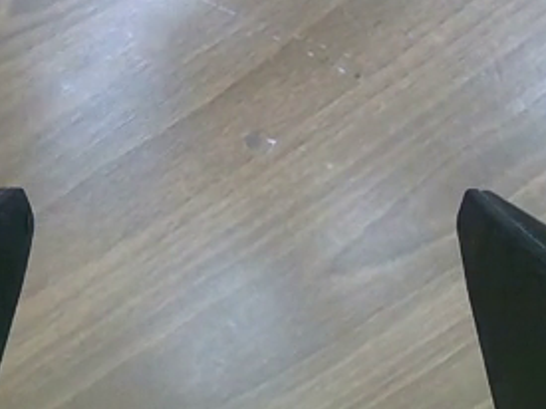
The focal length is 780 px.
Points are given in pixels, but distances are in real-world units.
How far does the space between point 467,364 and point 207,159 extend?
0.129 m

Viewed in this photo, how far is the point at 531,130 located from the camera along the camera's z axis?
28.5 centimetres

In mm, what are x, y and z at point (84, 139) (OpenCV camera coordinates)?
(-69, -24, 284)

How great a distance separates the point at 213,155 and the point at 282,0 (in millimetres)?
62

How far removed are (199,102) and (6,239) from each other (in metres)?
0.149

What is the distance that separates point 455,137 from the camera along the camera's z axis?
286mm

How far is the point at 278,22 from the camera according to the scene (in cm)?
27.3

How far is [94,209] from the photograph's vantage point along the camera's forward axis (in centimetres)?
29.1

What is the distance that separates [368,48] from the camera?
0.276 m

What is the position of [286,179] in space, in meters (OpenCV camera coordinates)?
(0.005, -0.010, 0.289)

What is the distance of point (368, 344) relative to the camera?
0.308m

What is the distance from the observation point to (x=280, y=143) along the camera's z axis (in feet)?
0.937

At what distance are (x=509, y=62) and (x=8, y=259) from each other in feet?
0.659

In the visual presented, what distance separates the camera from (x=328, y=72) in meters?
0.278

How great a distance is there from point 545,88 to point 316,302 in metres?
0.117

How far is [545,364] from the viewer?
107 millimetres

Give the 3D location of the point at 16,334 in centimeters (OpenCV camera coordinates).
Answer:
(-9.8, 4.9, 30.5)
